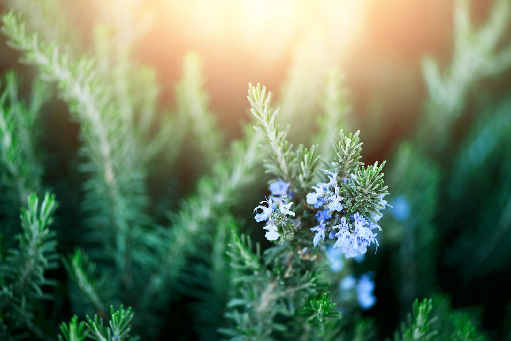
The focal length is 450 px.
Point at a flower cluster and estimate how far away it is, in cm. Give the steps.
Pixel: (325, 215)
Opposite edges: (260, 202), (381, 230)
Apparent size = √((381 - 260)² + (230 - 202)²) = 124 px
True size ≈ 6.0 cm
Distance from the camera = focal length × true size / apparent size = 450 × 6.0 / 124 = 21.8 cm
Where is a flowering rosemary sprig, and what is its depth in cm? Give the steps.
Pixel: (329, 196)
Opposite edges: (248, 92), (375, 245)
Apparent size = √((375 - 248)² + (245 - 92)²) = 199 px
True size ≈ 9.8 cm
Distance from the camera = focal length × true size / apparent size = 450 × 9.8 / 199 = 22.2 cm
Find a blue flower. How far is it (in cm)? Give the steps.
Pixel: (355, 236)
Opposite edges: (339, 249), (374, 222)
Apparent size = √((374 - 339)² + (249 - 222)²) = 44 px
True size ≈ 2.1 cm
Distance from the camera = focal length × true size / apparent size = 450 × 2.1 / 44 = 21.5 cm
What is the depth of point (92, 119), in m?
0.307
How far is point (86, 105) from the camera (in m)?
0.299
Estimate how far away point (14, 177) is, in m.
0.312
